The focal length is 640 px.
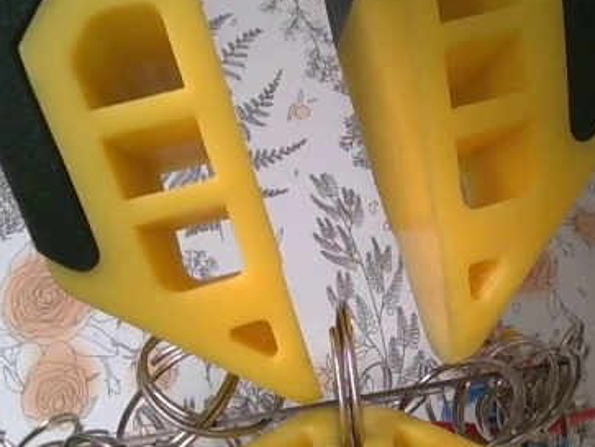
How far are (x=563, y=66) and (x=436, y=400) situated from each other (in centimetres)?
19.4

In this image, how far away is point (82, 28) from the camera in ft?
0.231

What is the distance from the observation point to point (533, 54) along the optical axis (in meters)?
0.078

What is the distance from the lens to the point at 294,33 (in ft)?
1.092

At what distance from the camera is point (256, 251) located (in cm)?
7.9

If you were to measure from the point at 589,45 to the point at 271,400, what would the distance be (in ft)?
0.674

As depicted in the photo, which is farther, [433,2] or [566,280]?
[566,280]

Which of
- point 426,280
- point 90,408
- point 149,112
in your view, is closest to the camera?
point 149,112

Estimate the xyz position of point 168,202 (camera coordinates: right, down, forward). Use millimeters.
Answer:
(-15, -3, 77)

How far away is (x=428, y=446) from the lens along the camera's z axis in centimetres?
7.8

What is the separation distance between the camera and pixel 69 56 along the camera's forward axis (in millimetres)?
71

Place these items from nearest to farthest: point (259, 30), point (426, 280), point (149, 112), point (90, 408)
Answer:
point (149, 112)
point (426, 280)
point (90, 408)
point (259, 30)

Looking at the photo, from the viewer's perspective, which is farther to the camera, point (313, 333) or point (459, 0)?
point (313, 333)

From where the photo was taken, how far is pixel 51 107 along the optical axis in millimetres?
72

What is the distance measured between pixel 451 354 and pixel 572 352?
18.9 cm

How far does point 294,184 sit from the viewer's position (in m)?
0.297

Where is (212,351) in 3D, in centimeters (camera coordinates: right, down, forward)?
(-1.1, 1.6, 8.3)

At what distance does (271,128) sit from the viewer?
0.310m

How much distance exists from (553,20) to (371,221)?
0.212 metres

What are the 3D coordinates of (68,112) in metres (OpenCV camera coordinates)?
(-0.025, -0.012, 0.073)
